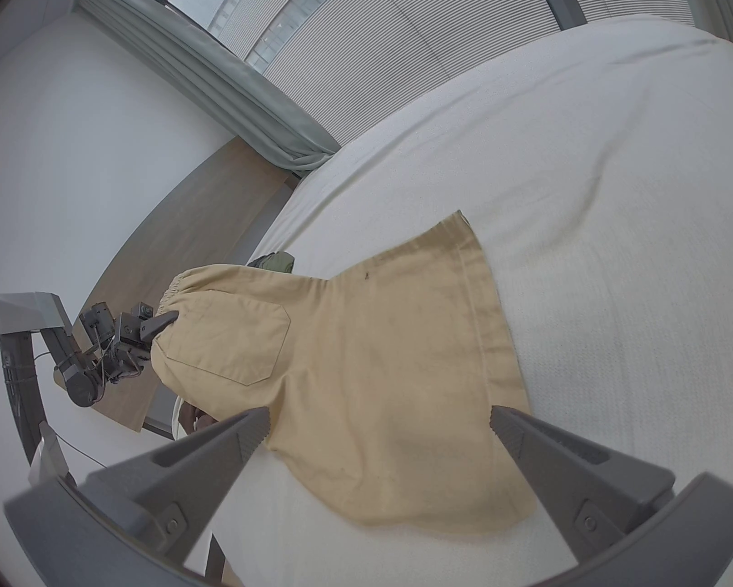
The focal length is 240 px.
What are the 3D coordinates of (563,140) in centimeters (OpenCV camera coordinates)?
(21.4, -16.9, 17.8)

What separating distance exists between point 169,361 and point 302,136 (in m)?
1.248

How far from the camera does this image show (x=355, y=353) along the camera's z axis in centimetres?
22.7

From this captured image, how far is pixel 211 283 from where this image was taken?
0.315 m

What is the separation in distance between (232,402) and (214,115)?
1498 mm

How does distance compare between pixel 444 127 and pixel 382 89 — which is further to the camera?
pixel 382 89

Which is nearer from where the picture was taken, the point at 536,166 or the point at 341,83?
the point at 536,166

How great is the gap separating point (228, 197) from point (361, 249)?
1.033 meters

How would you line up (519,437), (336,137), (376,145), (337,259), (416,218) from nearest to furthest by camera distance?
(519,437)
(416,218)
(337,259)
(376,145)
(336,137)

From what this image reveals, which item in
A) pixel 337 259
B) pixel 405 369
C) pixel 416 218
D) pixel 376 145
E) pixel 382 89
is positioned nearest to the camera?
pixel 405 369

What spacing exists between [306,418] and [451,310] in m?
0.171

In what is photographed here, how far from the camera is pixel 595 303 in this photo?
0.346 ft

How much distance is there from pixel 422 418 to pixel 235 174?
4.413 ft

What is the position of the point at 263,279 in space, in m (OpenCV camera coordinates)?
(-0.150, -0.020, 0.327)

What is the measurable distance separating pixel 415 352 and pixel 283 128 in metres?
1.343

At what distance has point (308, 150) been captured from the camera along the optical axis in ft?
3.776

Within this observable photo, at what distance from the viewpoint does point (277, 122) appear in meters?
1.021

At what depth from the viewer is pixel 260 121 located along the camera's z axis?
3.249ft

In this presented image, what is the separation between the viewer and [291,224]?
770mm

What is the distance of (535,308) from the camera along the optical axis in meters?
0.134

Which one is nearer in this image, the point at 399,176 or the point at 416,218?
the point at 416,218

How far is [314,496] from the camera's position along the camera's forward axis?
0.545ft

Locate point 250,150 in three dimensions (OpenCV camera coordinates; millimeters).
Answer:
(-656, -792, 1122)
